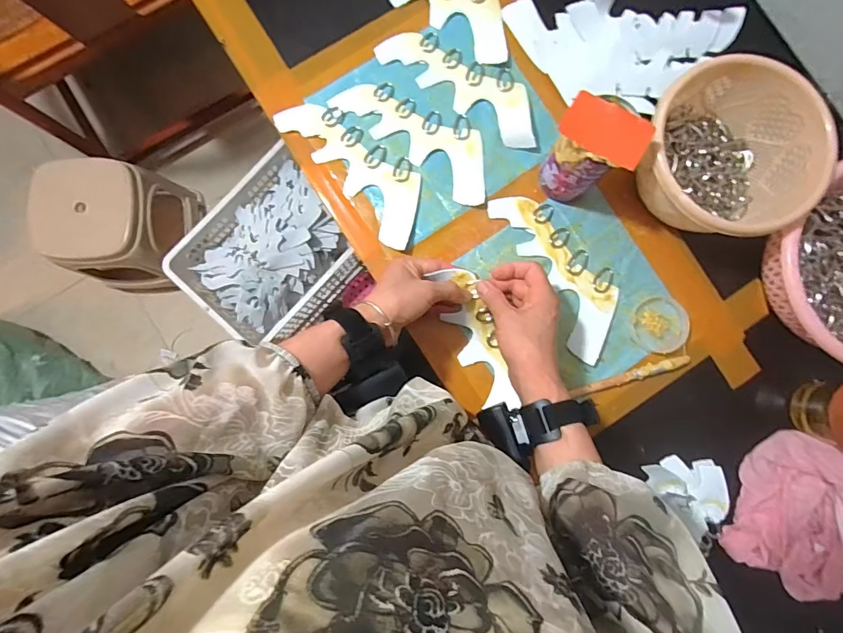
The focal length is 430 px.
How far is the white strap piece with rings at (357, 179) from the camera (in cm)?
50.9
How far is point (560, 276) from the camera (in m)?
0.504
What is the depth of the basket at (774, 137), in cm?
46.1
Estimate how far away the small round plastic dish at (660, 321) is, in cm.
50.2
